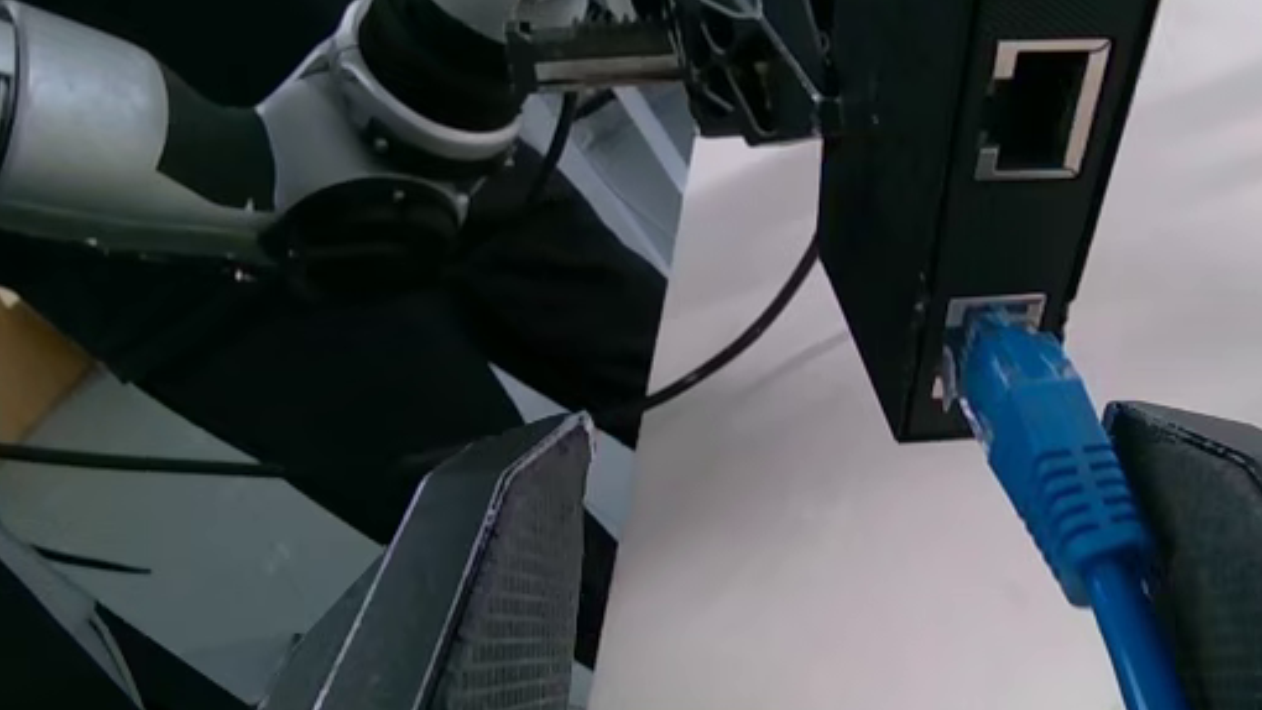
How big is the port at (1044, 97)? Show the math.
Real span: about 1.4 cm
Opposite edges: (1033, 179), (1052, 41)
Span in pixels = sqrt((1052 - 1033)^2 + (179 - 41)^2) = 139 px
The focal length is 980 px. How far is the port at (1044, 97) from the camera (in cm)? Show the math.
Distance = focal length * real span / span in pixels = 980 * 1.4 / 139 = 9.9 cm
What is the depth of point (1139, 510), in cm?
9.0
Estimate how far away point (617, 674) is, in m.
0.282
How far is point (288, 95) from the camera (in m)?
0.312
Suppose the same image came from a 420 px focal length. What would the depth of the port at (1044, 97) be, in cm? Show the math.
Distance = focal length * real span / span in pixels = 420 * 1.4 / 139 = 4.2 cm
